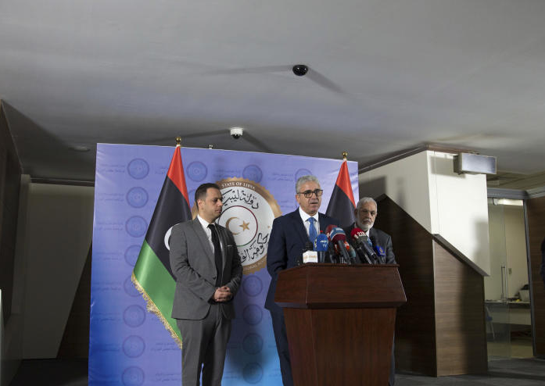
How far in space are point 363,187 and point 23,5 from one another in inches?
197

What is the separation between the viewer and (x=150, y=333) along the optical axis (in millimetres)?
4745

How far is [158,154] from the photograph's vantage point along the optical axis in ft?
16.6

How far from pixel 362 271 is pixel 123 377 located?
114 inches

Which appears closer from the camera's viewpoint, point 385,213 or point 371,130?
point 371,130

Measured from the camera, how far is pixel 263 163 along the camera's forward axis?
5.24 meters

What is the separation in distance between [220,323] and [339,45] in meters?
1.99

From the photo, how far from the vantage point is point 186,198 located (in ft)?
16.4

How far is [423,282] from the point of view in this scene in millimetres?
6043

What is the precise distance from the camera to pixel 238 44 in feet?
12.2

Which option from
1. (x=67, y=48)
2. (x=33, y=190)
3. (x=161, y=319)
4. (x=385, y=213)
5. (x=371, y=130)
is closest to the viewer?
(x=67, y=48)

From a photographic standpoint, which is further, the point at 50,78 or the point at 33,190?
the point at 33,190

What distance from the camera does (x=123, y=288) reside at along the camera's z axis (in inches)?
188

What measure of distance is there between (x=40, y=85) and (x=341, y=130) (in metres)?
2.83

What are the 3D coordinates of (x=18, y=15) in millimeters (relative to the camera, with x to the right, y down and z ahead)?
(-1485, -1038, 3331)

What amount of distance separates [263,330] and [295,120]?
6.63 feet

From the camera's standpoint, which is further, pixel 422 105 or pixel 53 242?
pixel 53 242

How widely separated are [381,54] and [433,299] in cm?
306

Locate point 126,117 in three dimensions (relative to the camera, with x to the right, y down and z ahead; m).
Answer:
(-1.37, -0.71, 5.28)

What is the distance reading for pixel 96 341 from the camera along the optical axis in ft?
15.2

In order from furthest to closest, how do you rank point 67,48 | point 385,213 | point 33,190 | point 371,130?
point 33,190 > point 385,213 > point 371,130 > point 67,48

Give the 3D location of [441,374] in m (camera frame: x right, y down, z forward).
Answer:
(1.77, 1.90, 5.64)

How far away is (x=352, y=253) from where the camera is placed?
8.93 ft
